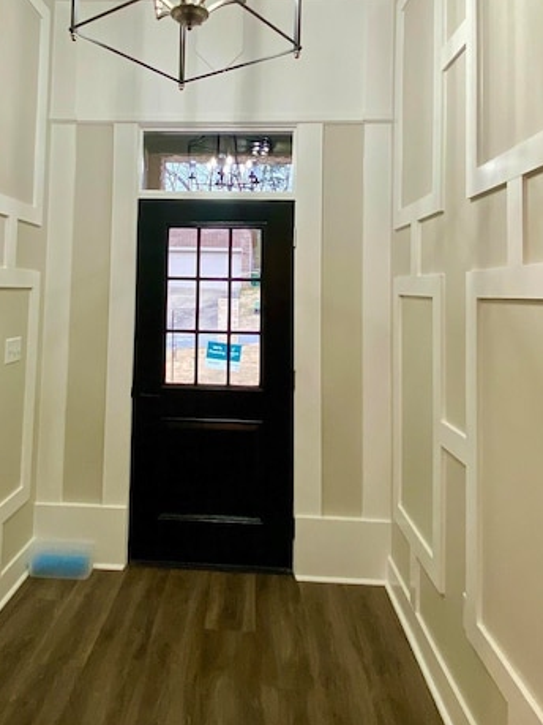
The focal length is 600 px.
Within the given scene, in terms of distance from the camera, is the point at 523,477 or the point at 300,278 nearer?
the point at 523,477

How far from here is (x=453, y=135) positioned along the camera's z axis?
2174 millimetres

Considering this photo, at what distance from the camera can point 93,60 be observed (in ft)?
9.84

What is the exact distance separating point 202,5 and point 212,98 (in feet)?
5.32

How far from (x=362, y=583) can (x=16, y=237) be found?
243 centimetres

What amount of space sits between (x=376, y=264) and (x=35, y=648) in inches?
91.7

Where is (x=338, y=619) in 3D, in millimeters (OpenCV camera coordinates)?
(278, 1109, 2957)

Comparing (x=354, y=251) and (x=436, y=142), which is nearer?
(x=436, y=142)

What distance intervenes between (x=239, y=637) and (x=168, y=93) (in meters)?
2.64

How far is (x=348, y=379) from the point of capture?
3.26m

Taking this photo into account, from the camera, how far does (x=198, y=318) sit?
3258 millimetres

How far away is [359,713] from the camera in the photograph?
2.37 m

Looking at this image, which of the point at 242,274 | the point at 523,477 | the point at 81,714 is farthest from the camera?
the point at 242,274

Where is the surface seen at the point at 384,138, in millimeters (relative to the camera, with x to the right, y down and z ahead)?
(593, -1199, 3090)

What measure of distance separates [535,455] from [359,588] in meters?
1.86

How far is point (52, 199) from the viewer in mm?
3126

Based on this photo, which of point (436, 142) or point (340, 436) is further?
point (340, 436)

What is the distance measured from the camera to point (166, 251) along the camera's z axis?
127 inches

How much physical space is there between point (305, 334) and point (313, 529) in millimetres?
1002

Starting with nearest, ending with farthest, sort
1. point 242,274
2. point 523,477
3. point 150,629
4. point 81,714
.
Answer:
1. point 523,477
2. point 81,714
3. point 150,629
4. point 242,274

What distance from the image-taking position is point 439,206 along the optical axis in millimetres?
2323

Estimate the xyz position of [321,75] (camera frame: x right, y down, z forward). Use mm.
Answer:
(270, -1559, 3064)

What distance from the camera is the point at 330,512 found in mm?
3330
